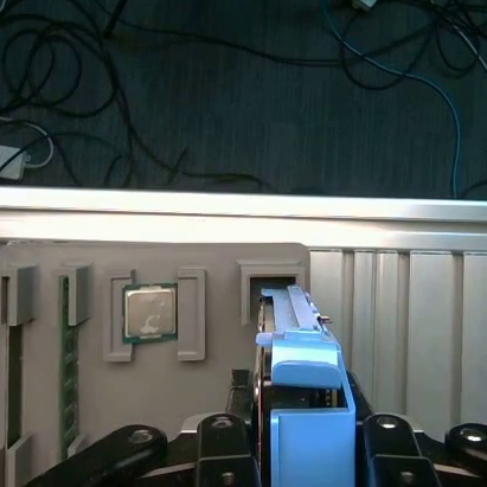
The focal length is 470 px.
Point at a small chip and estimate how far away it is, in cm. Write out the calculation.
Pixel: (149, 303)
Endpoints: (149, 284), (149, 339)
Apparent span = 339 - 284 = 55 px
Physical span ≈ 3.5 cm
Distance from the camera = focal length × physical span / apparent span = 470 × 3.5 / 55 = 29.9 cm
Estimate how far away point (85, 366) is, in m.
0.305
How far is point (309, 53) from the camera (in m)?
1.174
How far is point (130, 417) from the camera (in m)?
0.305
